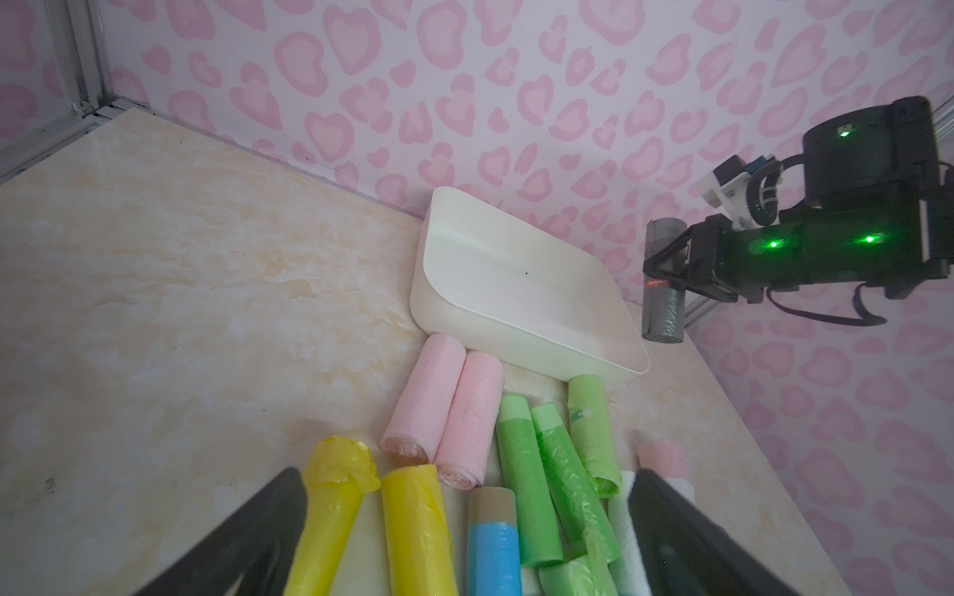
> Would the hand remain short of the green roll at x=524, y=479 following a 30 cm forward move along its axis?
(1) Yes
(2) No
2
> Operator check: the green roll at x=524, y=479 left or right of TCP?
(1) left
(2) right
2
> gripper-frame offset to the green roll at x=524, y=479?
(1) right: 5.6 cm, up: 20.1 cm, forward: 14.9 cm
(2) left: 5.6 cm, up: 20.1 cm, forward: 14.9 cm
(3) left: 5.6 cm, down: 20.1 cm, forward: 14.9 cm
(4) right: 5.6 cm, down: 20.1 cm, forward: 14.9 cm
4
